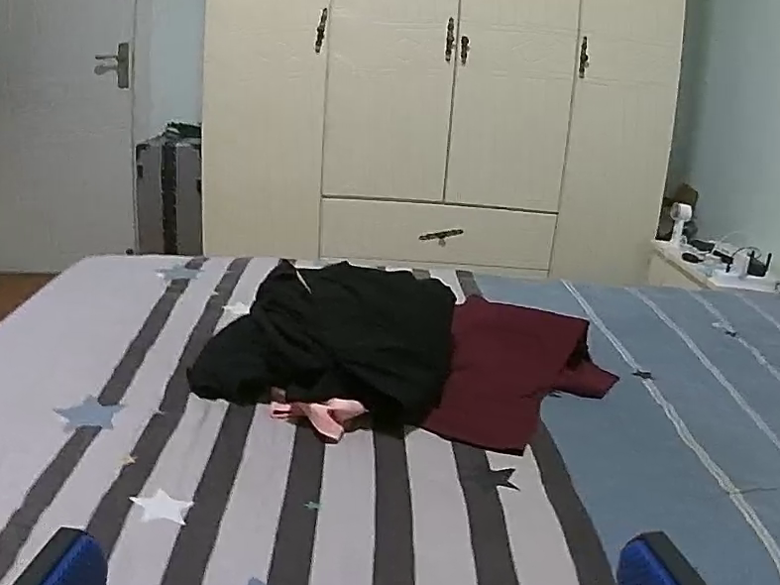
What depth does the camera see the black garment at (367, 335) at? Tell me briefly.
Close to 0.785 m.

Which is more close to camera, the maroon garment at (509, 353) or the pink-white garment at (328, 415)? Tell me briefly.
The nearer one is the pink-white garment.

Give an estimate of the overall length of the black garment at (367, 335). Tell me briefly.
0.320 m.

